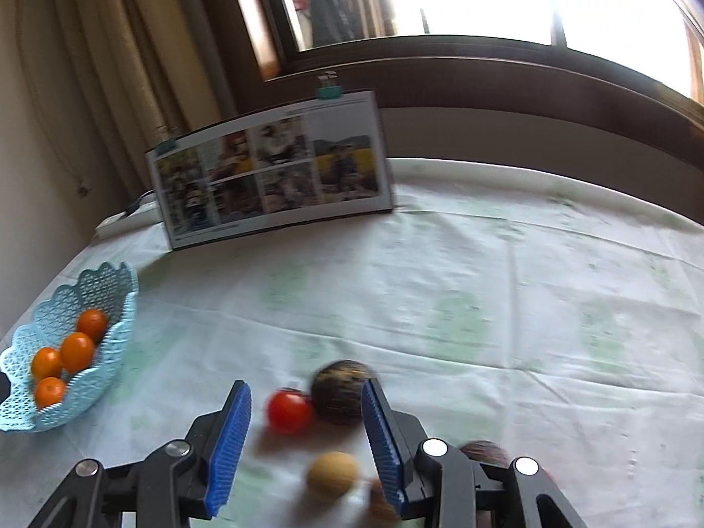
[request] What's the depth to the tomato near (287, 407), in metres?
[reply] About 0.170 metres.
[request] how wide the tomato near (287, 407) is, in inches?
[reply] About 1.0 inches.
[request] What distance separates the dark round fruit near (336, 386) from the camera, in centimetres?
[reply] About 17.1 centimetres.
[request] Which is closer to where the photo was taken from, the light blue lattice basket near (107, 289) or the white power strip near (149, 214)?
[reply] The light blue lattice basket.
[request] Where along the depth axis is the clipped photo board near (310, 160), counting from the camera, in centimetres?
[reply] About 32.6 centimetres.
